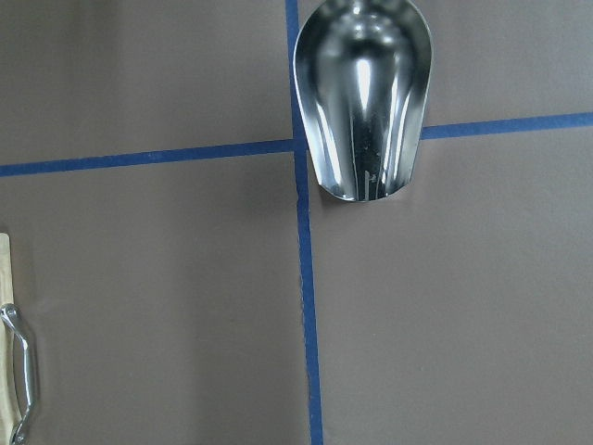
Operator: does the surface at (x=65, y=54) sit further than 20 centimeters away from the lens
[A] Yes
[B] No
Robot: [A] Yes
Operator: Please compute the straight-line distance between the surface at (x=524, y=349) and the surface at (x=476, y=416).
[A] 6.2 centimeters
[B] 3.5 centimeters
Robot: [A] 6.2 centimeters
Operator: How much distance separates the camera from the metal scoop at (x=362, y=98)?
[A] 20.4 centimeters
[B] 31.2 centimeters
Robot: [B] 31.2 centimeters
Operator: Depth to the surface at (x=557, y=242), please.
[A] 32.1 centimeters
[B] 7.5 centimeters
[C] 66.1 centimeters
[D] 15.5 centimeters
Robot: [A] 32.1 centimeters
Operator: Does the surface at (x=476, y=416) sit beyond the 10 centimeters mark from the camera?
[A] Yes
[B] No
Robot: [A] Yes
Operator: Based on this photo, what's the distance between the surface at (x=65, y=54) and the metal scoop at (x=362, y=98)?
[A] 26.3 centimeters
[B] 12.7 centimeters
Robot: [A] 26.3 centimeters
Operator: how far is it the surface at (x=97, y=91) to the surface at (x=557, y=242)
[A] 55.9 centimeters
[B] 39.1 centimeters
Robot: [B] 39.1 centimeters
Operator: For this image, determine the depth of the surface at (x=228, y=25).
[A] 93.9 centimeters
[B] 35.6 centimeters
[C] 57.8 centimeters
[D] 21.9 centimeters
Robot: [B] 35.6 centimeters
